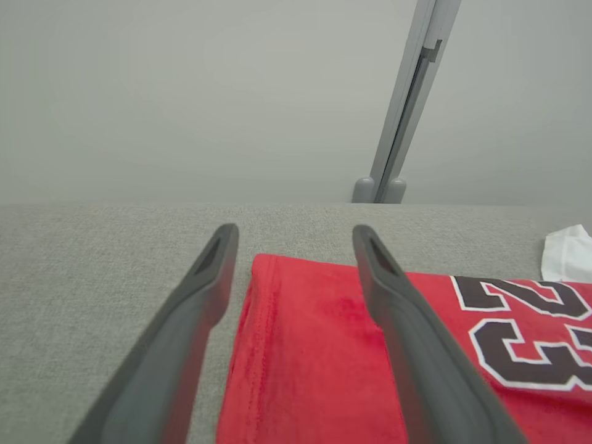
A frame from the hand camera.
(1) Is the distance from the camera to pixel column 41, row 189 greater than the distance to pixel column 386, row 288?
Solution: Yes
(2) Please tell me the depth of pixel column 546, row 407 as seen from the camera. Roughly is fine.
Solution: Around 148 millimeters
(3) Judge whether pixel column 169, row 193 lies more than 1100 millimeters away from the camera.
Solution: No
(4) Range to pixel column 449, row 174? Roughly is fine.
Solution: Around 609 millimeters
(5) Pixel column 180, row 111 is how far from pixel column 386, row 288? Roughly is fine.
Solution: Around 529 millimeters
